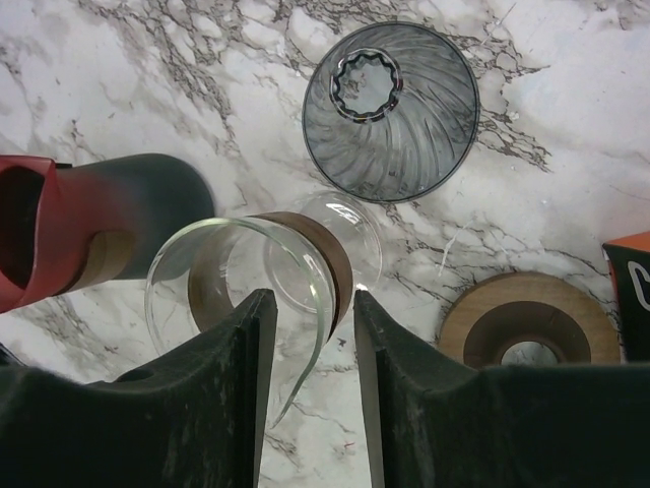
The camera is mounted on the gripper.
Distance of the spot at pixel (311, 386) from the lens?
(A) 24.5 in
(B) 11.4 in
B

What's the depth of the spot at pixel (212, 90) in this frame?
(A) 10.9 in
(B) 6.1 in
A

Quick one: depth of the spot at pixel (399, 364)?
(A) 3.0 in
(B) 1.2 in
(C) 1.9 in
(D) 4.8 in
A

